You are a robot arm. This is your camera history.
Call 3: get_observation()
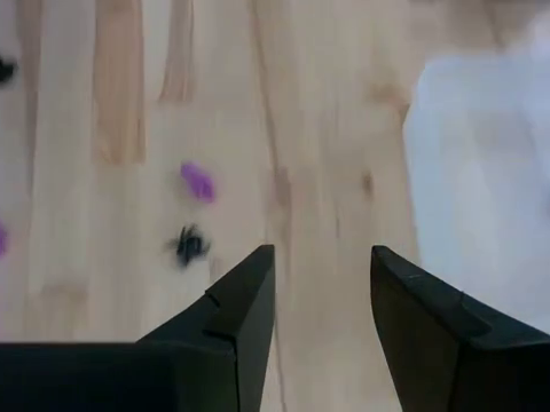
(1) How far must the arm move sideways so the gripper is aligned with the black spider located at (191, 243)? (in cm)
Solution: Left: 8.6 cm.
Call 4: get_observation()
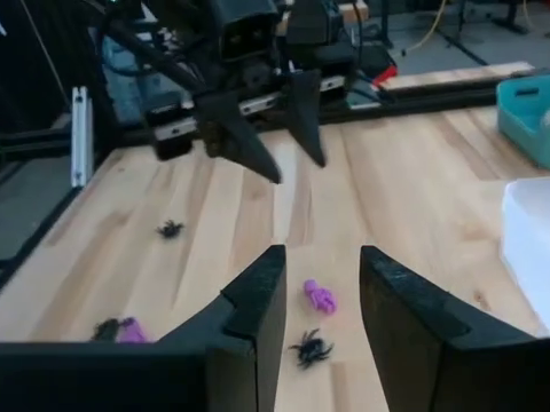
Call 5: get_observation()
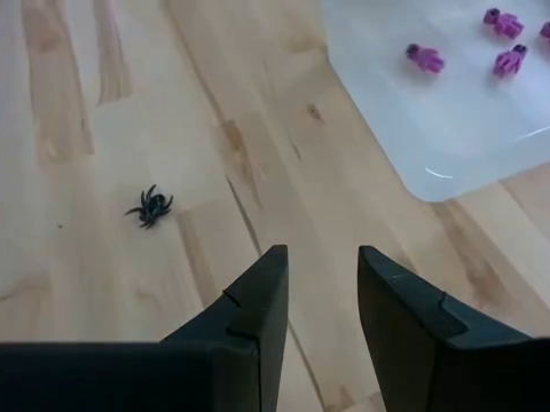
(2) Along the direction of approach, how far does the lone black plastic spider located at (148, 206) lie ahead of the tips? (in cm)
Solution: 15.0 cm.
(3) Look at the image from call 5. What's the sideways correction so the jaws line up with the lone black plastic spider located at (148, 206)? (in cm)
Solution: Left: 11.3 cm.
